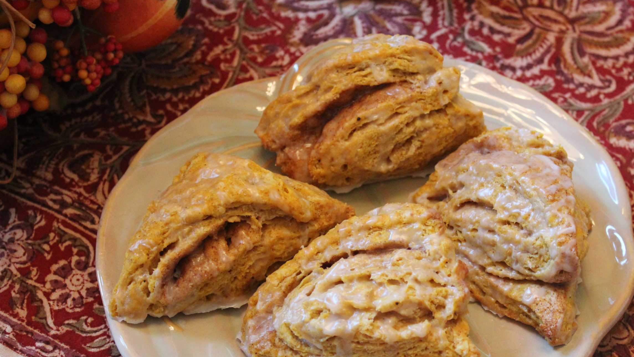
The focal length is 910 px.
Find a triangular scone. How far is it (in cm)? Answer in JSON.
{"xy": [218, 237], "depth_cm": 42.0}
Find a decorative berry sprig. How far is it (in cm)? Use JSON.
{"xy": [86, 62], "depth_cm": 46.6}
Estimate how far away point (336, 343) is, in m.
0.397
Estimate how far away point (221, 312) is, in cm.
43.3
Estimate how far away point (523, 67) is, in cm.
56.7
